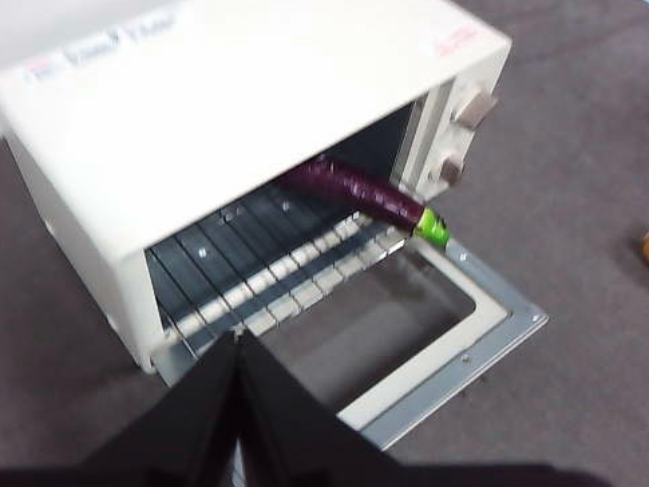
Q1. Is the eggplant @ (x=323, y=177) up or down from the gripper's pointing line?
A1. Down

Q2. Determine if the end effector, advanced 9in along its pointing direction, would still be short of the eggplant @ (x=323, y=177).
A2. Yes

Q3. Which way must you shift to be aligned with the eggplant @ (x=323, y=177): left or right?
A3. right

